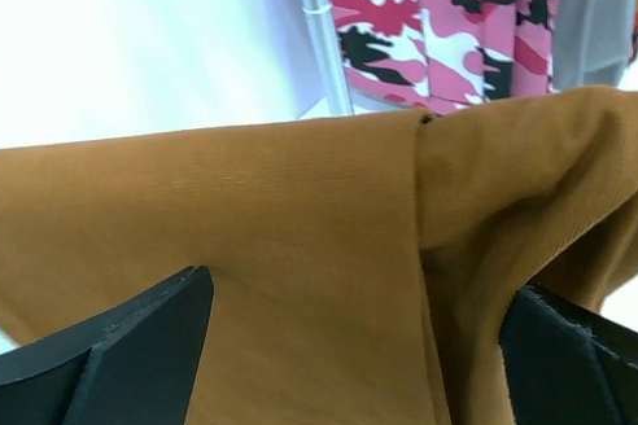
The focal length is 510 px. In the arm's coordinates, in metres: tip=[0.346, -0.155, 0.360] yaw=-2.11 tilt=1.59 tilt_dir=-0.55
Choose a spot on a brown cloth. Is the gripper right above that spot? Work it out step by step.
Brown cloth: at (309, 277)
Spot straight below the gripper: (344, 278)
Error right in the image: about -0.004 m
Error up in the image: about -0.011 m
Image right, in the arm's axes = (cos(yaw), sin(yaw)) = (cos(-2.11), sin(-2.11)) = (-0.513, -0.858)
Image up, in the arm's axes = (-sin(yaw), cos(yaw)) = (0.858, -0.513)
Move = error right * image right + error up * image up = -0.004 * (-0.513, -0.858) + (-0.011) * (0.858, -0.513) = (-0.007, 0.009) m
New position = tip + move = (0.346, -0.155) + (-0.007, 0.009) = (0.339, -0.146) m
Length of the move = sqrt((-0.007)^2 + 0.009^2) = 0.011 m
Lined up (within 0.02 m)? 0.011 < 0.02, so yes
